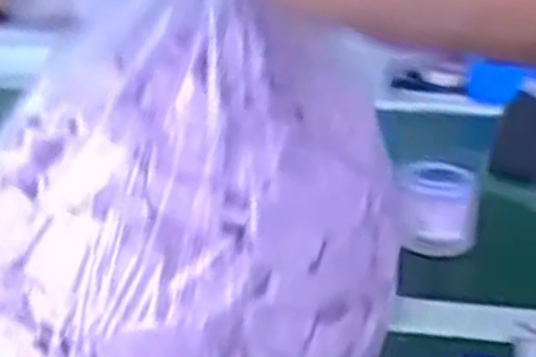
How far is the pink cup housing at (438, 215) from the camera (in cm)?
77.3
